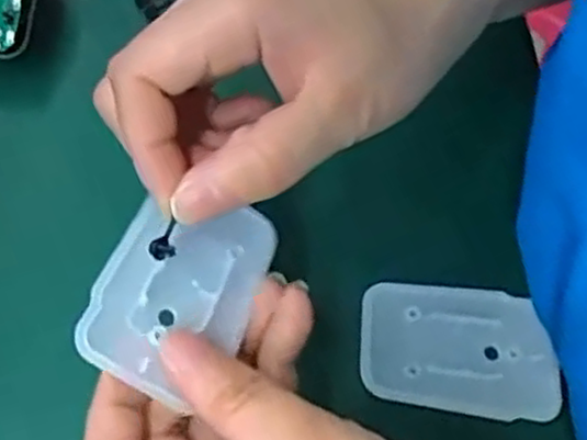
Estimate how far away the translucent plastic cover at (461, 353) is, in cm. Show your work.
Opposite edges: (360, 348), (558, 364)
Real size: about 7.2 cm
Apparent size = sqrt((558 - 360)^2 + (364 - 348)^2) = 199 px
Focal length: about 790 px
Distance from the camera = focal length * real size / apparent size = 790 * 7.2 / 199 = 28.6 cm
